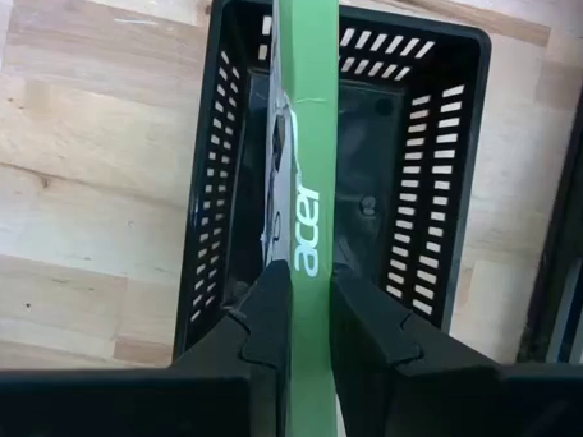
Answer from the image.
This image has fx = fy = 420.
[request] I'm trying to figure out if point column 147, row 304 or point column 192, row 291 is closer to the camera. Which?
A. point column 147, row 304
B. point column 192, row 291
[reply] B
[request] Depth to point column 299, row 130, please.
A. 21.9cm
B. 14.2cm
C. 9.2cm
D. 33.8cm
[reply] C
[request] need distance point column 536, row 115 to point column 147, row 304
A. 23.3cm
B. 14.1cm
[reply] A
[request] How much distance separates the camera from point column 44, row 257?
A. 11.2cm
B. 20.9cm
[reply] B
[request] the depth at point column 12, row 224?
A. 20.6cm
B. 6.9cm
C. 11.9cm
[reply] A
